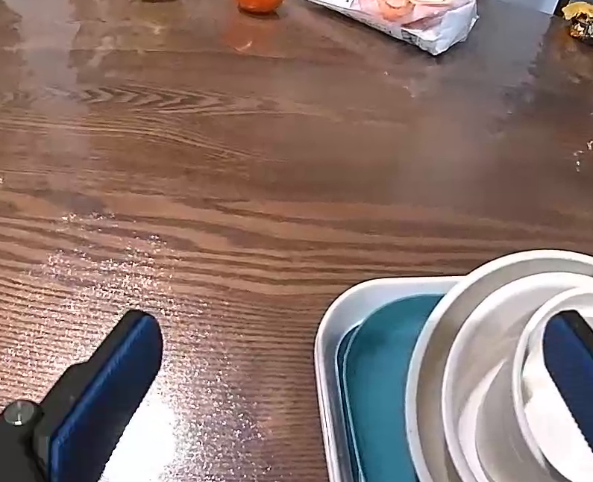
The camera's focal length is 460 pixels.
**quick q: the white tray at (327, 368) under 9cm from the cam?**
nope

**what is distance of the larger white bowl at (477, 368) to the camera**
15.0cm

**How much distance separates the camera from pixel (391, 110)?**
36.2cm

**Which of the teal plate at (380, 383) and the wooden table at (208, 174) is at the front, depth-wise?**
the teal plate

